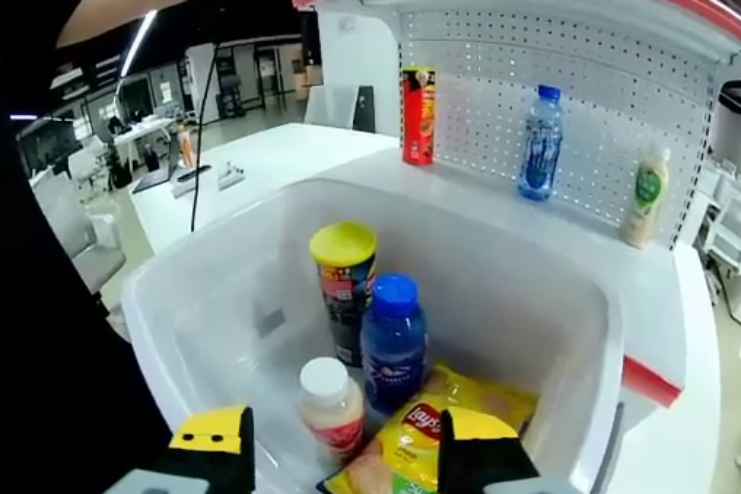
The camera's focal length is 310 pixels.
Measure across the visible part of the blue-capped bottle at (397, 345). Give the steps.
True size ≈ 6.4 cm
Edges: (361, 345), (426, 345)
Size in the image = 426 − 361 = 65 px
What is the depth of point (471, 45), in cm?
47.8
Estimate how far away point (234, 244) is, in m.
0.359
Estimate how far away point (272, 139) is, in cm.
159.5
